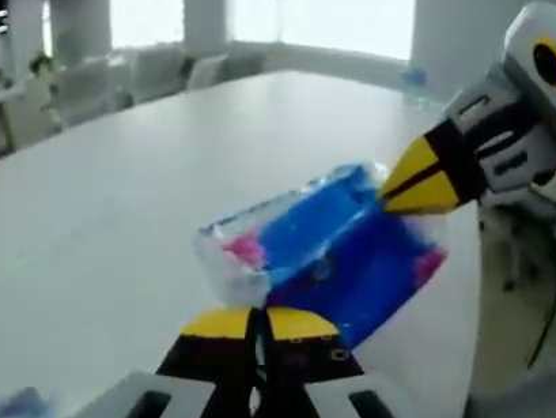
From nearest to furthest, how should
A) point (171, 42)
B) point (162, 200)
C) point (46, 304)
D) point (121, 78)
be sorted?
1. point (46, 304)
2. point (162, 200)
3. point (121, 78)
4. point (171, 42)

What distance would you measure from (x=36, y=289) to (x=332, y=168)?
600mm

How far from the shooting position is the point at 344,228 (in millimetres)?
158

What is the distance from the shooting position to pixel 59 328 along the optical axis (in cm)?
24.8

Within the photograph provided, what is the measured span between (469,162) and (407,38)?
2.180 meters

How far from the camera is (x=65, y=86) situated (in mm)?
1679

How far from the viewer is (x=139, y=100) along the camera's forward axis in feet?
7.017

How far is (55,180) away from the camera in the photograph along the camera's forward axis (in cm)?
51.6

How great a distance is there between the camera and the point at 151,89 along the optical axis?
2178 millimetres

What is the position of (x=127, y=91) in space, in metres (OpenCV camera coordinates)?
(-1.311, -1.005, 2.123)

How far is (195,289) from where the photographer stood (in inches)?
13.20

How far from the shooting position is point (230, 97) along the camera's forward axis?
1.139 metres

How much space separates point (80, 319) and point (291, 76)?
1.731 metres

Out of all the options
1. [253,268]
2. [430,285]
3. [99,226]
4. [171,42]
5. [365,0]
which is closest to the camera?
[253,268]

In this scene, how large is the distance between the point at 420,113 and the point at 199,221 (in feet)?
3.696

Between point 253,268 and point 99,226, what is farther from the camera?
point 99,226

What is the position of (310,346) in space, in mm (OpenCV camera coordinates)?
(10, 41, 80)

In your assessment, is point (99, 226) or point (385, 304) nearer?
point (385, 304)

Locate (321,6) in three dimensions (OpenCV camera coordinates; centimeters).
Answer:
(39.0, -163.4, 192.1)

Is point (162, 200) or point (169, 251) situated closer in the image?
point (169, 251)

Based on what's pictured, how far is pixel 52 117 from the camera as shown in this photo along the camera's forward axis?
181.6 centimetres

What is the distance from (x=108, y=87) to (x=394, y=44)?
235.0cm

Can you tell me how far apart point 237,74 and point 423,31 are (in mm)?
1647
